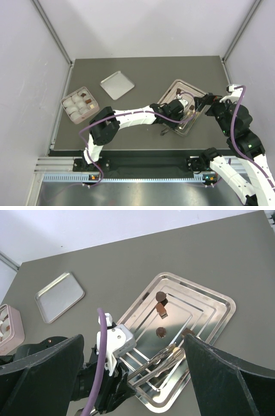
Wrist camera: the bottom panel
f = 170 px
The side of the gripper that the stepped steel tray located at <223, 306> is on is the right.
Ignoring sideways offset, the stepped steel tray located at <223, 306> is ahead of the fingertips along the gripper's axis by 22.3 centimetres.
